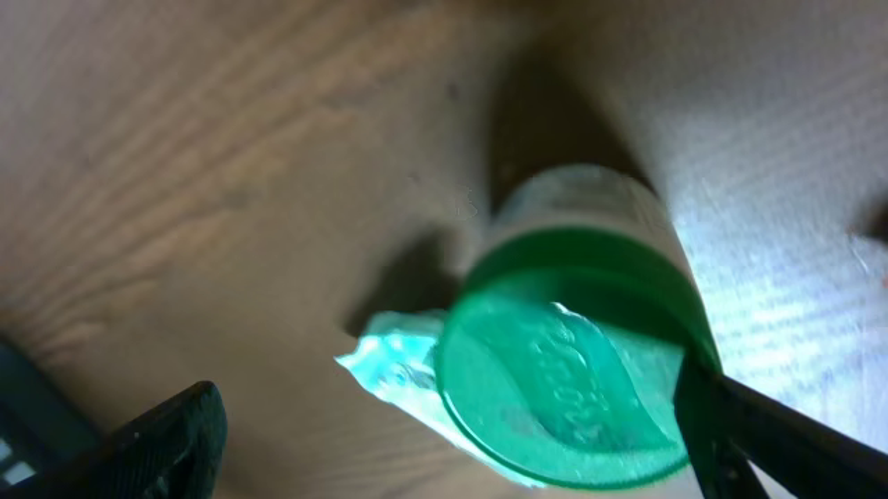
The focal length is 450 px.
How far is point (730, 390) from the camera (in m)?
0.080
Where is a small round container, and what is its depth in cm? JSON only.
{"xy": [575, 327], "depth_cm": 9.5}
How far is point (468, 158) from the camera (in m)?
0.175
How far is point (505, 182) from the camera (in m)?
0.174
